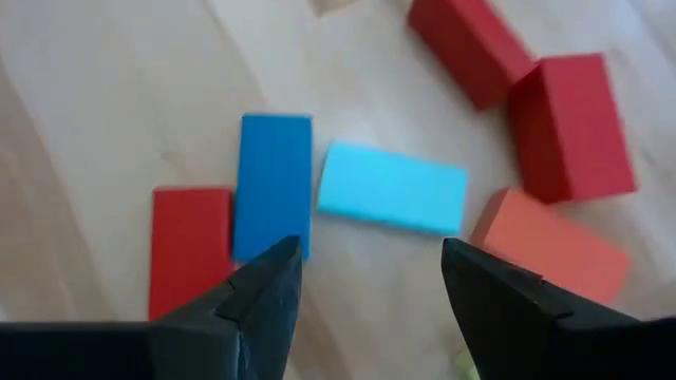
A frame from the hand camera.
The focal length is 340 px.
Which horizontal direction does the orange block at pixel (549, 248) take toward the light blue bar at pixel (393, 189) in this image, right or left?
left
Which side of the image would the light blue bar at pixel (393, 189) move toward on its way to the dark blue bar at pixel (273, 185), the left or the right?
left
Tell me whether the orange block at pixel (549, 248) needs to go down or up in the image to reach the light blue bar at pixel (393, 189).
up
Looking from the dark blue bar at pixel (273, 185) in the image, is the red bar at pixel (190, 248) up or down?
down
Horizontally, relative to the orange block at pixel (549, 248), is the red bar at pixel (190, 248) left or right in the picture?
left
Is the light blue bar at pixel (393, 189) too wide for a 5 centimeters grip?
Nope
